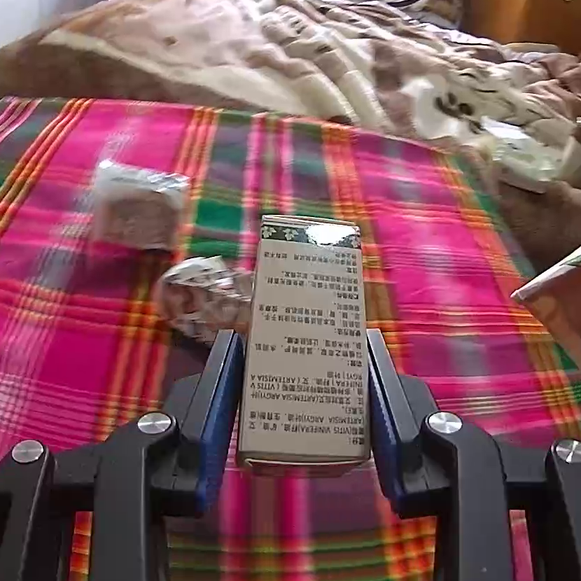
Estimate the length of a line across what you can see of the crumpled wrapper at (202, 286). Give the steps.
Real span ≈ 4.9 cm
Edge pixels: (199, 342), (205, 256)
Apparent span = √((205 − 199)² + (342 − 256)²) = 86 px
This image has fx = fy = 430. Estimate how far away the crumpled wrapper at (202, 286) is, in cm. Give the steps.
Distance from the camera = focal length × real span / apparent span = 430 × 4.9 / 86 = 24.5 cm
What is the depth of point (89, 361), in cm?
20.4
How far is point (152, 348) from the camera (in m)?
0.22
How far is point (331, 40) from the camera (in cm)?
88.4
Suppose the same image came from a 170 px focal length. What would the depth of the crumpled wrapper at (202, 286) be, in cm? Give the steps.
Distance from the camera = focal length × real span / apparent span = 170 × 4.9 / 86 = 9.7 cm
